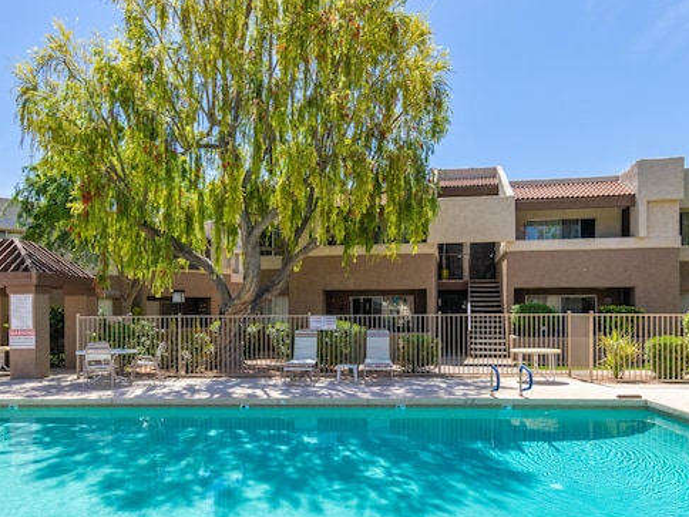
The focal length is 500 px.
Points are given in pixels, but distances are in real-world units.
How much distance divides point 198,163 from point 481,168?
57.7ft

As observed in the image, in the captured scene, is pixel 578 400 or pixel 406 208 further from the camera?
pixel 406 208

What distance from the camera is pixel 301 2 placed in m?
13.4

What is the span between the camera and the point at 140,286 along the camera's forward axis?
2144 centimetres

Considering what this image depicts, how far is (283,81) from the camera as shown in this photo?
13704mm

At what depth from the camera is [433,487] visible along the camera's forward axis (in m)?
6.61

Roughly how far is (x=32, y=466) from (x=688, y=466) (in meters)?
9.80

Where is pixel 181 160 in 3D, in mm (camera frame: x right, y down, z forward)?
(-4585, -2757, 14128)

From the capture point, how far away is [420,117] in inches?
598

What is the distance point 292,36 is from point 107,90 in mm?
5110

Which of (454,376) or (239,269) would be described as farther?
(239,269)

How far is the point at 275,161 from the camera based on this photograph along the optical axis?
573 inches

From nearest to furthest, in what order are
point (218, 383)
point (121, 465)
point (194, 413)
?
1. point (121, 465)
2. point (194, 413)
3. point (218, 383)

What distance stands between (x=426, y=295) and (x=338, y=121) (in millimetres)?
9498

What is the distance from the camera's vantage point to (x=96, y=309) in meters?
16.5

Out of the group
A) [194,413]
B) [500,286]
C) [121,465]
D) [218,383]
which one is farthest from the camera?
[500,286]

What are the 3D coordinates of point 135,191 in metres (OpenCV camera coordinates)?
(-5.90, -1.89, 14.20)

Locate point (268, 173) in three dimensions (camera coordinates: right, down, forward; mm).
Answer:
(-2332, -2608, 15387)

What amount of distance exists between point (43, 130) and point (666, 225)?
71.6 ft

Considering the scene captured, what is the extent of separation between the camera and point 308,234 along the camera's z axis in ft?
59.2

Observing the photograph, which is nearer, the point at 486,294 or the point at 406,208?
the point at 406,208

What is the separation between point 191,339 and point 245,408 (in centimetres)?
468

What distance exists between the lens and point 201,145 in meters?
14.4
